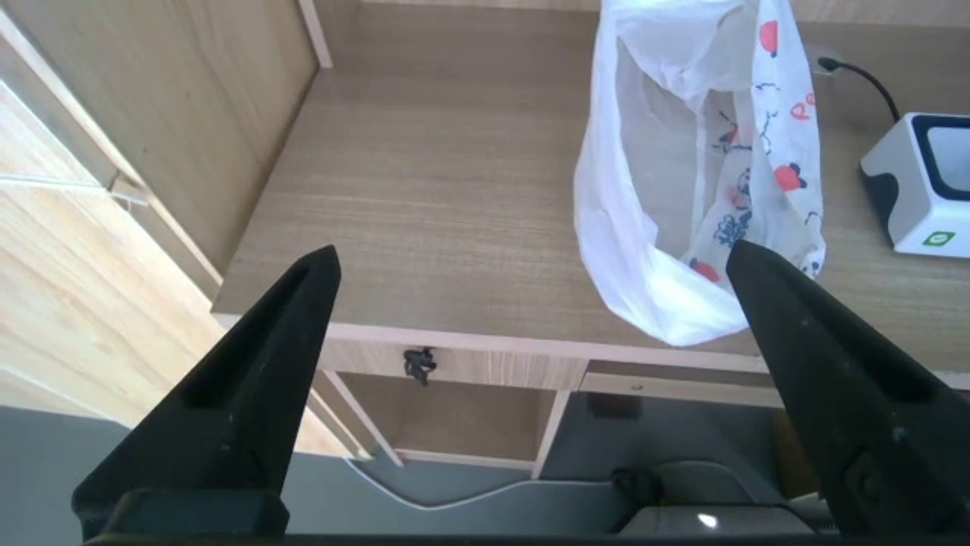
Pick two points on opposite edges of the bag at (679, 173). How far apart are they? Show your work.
Actual size ≈ 19.3 cm
Edges: (575, 173), (820, 173)
Apparent size = 820 - 575 = 245 px
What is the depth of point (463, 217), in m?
0.448
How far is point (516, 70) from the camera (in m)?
0.564
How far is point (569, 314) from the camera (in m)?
0.394
